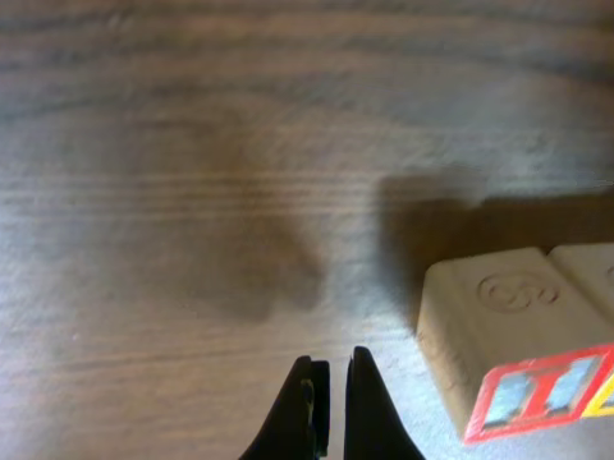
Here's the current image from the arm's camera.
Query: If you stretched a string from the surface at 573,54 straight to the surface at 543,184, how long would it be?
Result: 28 mm
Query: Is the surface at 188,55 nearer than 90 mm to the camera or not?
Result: yes
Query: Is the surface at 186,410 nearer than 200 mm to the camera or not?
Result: yes
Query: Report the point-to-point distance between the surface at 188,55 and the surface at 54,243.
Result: 46 mm
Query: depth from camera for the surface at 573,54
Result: 74 mm
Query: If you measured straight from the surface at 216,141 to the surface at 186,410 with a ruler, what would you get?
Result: 83 mm
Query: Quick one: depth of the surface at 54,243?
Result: 82 mm
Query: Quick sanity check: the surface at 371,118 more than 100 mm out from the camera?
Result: no
